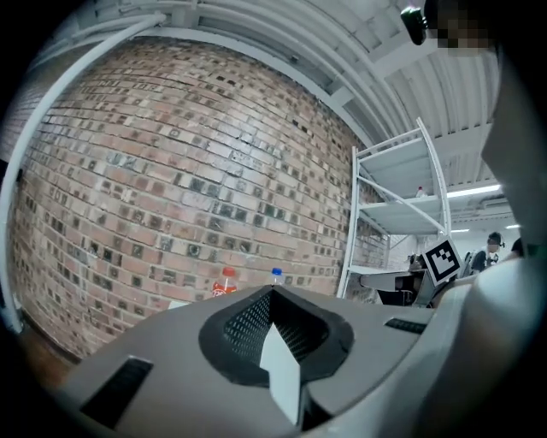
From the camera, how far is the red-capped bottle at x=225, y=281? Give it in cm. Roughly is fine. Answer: 32
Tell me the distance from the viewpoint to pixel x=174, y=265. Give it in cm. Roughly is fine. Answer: 40
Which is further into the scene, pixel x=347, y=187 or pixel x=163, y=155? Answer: pixel x=347, y=187
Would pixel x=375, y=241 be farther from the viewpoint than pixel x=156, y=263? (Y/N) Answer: Y
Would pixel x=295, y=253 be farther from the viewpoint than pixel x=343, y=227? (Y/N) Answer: N
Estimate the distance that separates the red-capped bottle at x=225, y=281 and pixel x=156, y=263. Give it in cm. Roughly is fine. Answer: 30
